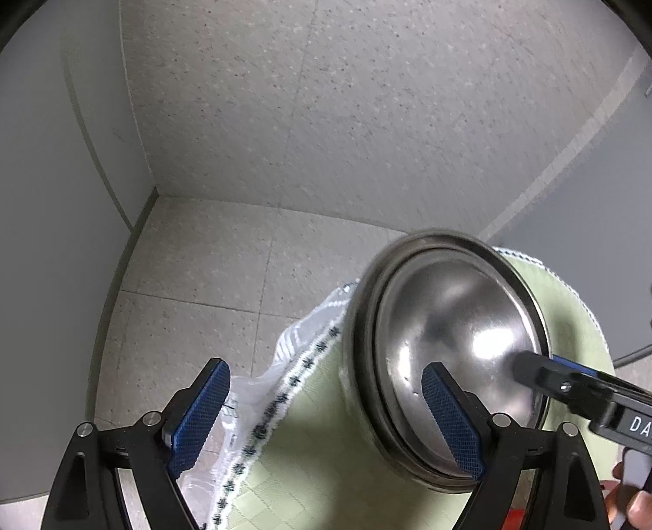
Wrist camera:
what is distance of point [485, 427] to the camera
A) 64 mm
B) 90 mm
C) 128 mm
A
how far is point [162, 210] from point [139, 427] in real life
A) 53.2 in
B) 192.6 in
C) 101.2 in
A
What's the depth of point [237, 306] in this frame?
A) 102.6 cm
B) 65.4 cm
A
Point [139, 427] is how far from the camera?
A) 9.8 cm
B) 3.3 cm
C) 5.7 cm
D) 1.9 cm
C
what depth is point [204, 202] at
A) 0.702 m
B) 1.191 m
B
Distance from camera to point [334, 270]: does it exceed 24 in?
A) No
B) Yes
B
